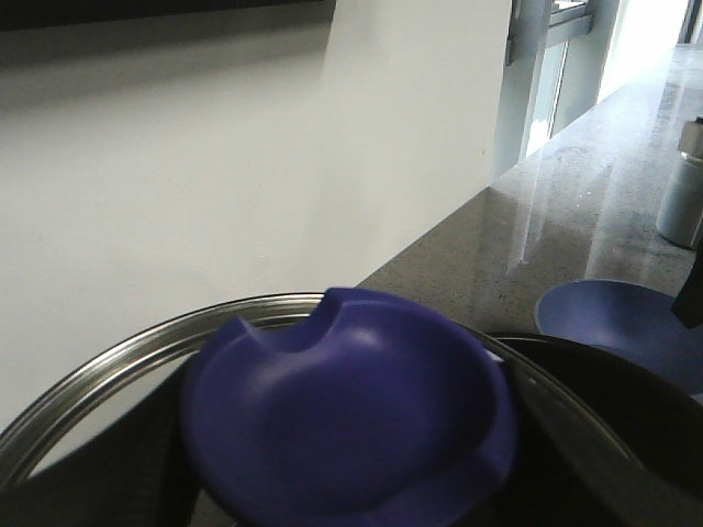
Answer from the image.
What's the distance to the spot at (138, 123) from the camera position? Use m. 0.318m
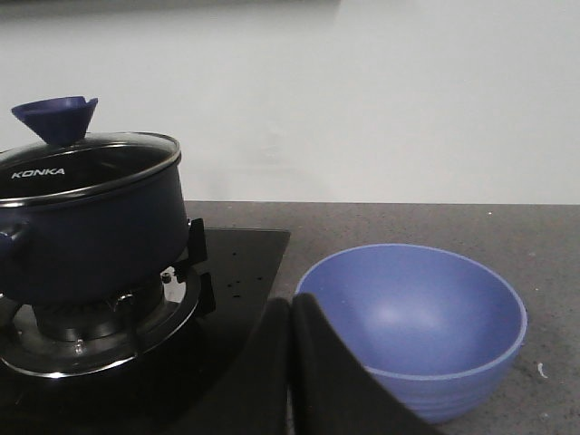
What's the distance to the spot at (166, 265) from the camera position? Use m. 0.364m
